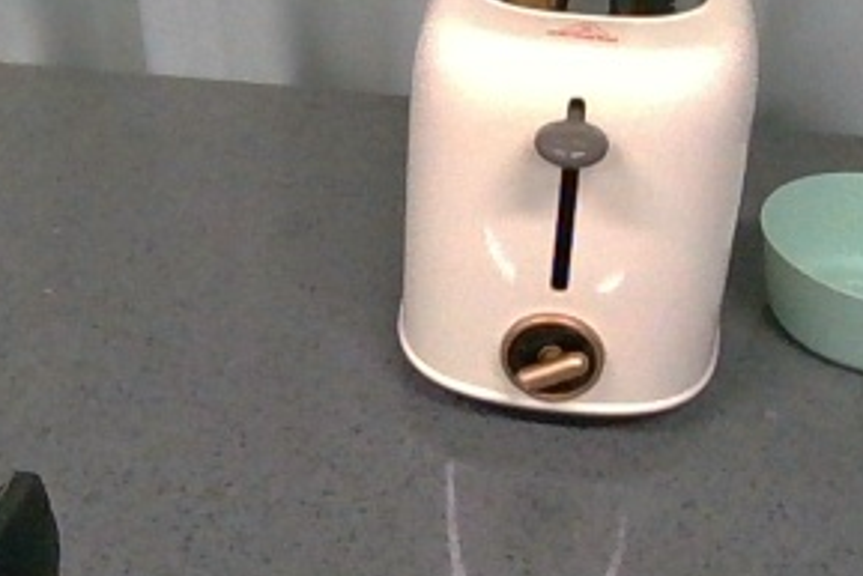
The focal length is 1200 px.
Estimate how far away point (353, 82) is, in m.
0.788
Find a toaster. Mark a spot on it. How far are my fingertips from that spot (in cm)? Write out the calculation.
Where the fingertips would meet: pixel (518, 524), depth ≈ 10.2 cm
Toaster: pixel (577, 129), depth ≈ 39.2 cm
Forward = object depth - fingertip depth = 39.2 - 10.2 = 29.0 cm
Right of the fingertips ≈ 4.5 cm
Down from the fingertips ≈ -6.9 cm
Distance = √(forward² + right² + down²) = √(29.0² + 4.5² + (-6.9)²) = 30.1 cm
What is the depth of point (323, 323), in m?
0.548
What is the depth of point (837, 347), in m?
0.515
